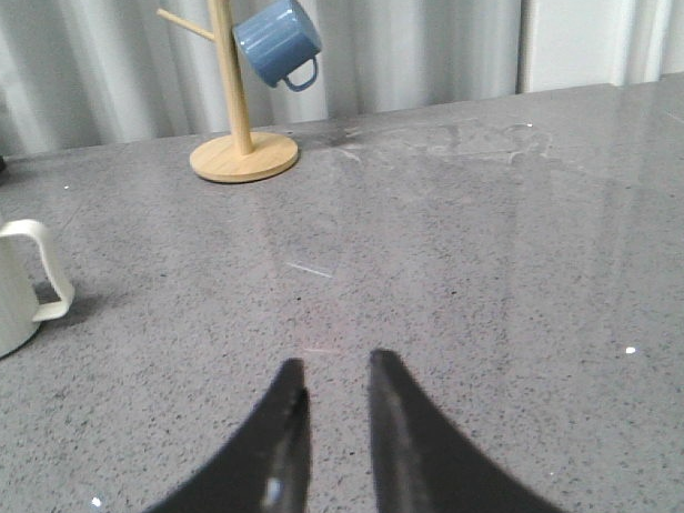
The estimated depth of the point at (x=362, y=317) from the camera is 372 millimeters.
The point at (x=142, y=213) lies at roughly 550 millimeters from the camera.
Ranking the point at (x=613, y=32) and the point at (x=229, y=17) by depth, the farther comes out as the point at (x=613, y=32).
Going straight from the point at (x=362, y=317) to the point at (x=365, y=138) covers 360 millimeters.
